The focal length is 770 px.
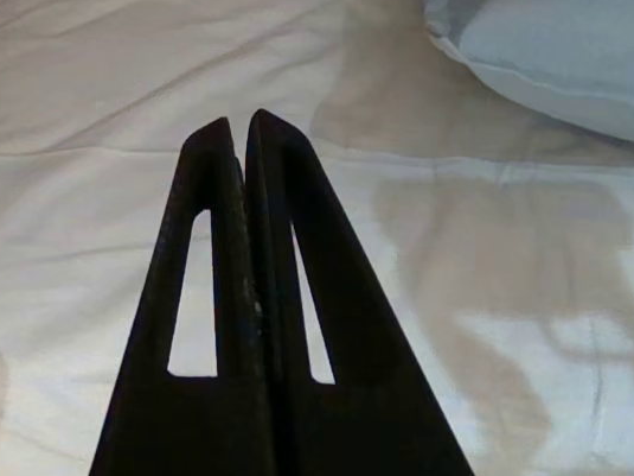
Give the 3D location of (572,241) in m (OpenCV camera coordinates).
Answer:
(0.141, 0.001, 0.470)

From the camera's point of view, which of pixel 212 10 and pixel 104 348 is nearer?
pixel 104 348

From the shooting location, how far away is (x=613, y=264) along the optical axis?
464 mm

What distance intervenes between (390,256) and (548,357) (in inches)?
3.65

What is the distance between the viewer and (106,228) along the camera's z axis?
437 millimetres

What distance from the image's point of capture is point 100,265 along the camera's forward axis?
0.422m

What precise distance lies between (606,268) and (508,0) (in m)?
0.158

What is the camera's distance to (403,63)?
0.568 metres

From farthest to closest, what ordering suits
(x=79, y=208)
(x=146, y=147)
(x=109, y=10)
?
(x=109, y=10)
(x=146, y=147)
(x=79, y=208)

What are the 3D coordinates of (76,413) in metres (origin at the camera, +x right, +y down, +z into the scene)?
(-0.129, 0.095, 0.407)

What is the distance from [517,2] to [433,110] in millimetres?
132

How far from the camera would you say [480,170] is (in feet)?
1.636

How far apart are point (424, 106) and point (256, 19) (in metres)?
0.152

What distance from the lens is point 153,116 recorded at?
1.638ft

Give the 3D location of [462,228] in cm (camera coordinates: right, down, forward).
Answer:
(8.1, -0.7, 46.6)

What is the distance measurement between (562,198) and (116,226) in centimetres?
26.3

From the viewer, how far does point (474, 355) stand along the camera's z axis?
420mm

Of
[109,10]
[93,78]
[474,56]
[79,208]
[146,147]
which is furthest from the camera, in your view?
[109,10]

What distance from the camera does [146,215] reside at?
444 millimetres

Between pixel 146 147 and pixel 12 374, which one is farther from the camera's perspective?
pixel 146 147

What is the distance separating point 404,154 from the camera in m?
0.500

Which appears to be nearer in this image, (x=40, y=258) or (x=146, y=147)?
(x=40, y=258)

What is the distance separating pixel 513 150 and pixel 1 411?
34.6 centimetres
